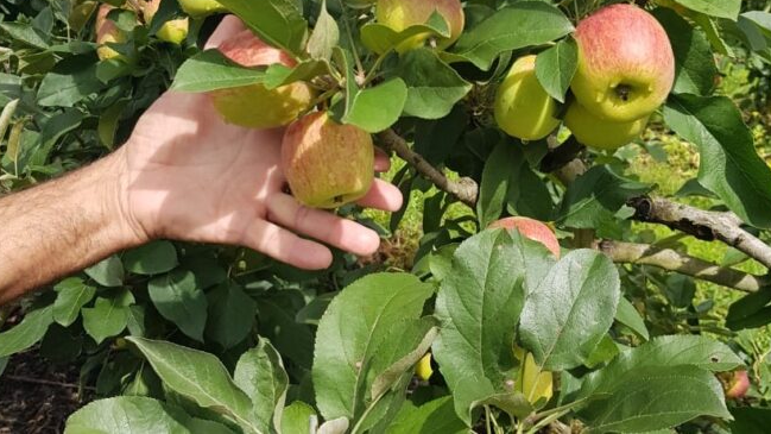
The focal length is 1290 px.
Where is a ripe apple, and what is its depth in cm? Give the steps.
Pixel: (623, 63)
Opposite edges: (621, 4), (623, 120)
Size in the image = √((623 − 621)² + (120 − 4)²) = 116 px
Actual size ≈ 7.5 cm
Depth = focal length × actual size / size in the image = 1290 × 7.5 / 116 = 83.4 cm
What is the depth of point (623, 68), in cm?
80.8
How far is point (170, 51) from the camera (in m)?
1.171
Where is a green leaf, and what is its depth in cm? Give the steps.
Pixel: (657, 400)
Opposite edges: (577, 415), (720, 388)
Size in the image = √((720 − 577)² + (415 − 388)²) = 146 px
Actual size ≈ 8.1 cm
Depth = focal length × actual size / size in the image = 1290 × 8.1 / 146 = 71.6 cm
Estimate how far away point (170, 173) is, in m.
1.018
